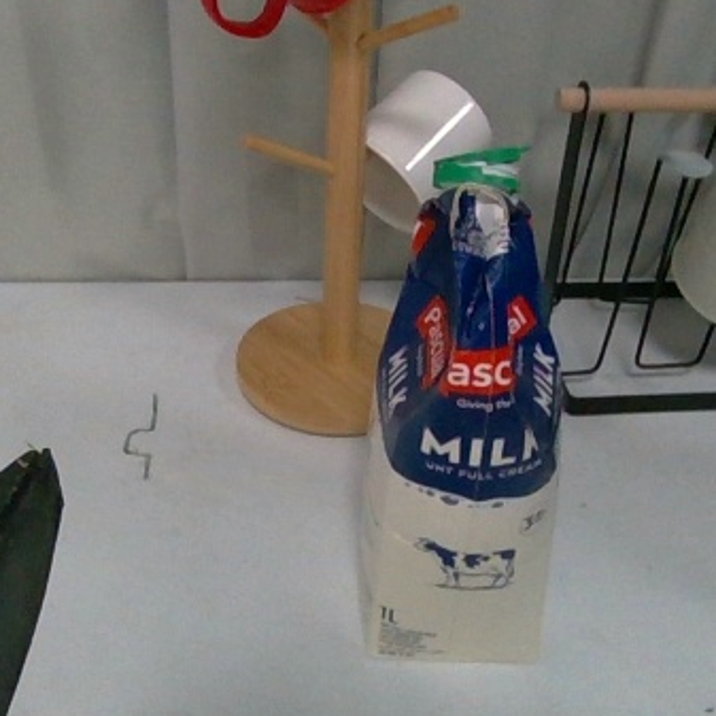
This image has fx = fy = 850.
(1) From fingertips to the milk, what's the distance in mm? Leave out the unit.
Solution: 185
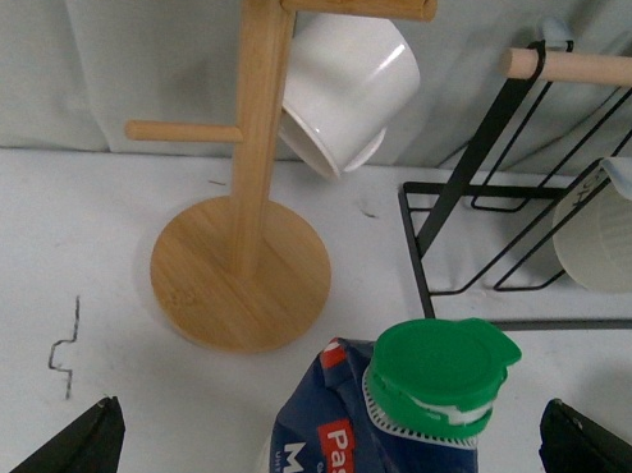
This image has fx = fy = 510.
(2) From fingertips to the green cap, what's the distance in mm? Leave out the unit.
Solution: 33
